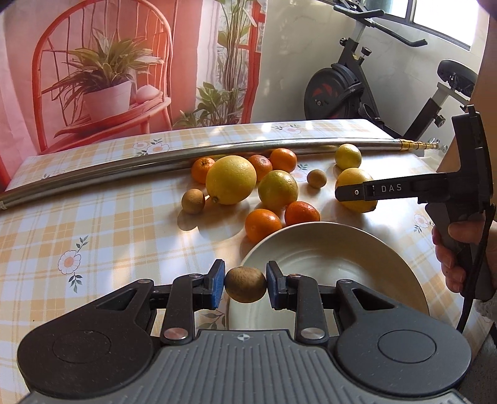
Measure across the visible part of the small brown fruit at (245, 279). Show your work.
Real size ≈ 2.2 cm
Endpoints: (245, 266), (245, 303)
Size in pixels = 303 - 266 = 37 px
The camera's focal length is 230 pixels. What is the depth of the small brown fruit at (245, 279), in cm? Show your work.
Depth = focal length * real size / size in pixels = 230 * 2.2 / 37 = 13.7 cm
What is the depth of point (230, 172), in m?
0.24
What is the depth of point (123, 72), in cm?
44.9
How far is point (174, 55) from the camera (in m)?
0.55
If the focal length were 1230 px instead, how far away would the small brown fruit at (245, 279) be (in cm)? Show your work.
Depth = focal length * real size / size in pixels = 1230 * 2.2 / 37 = 73.1 cm
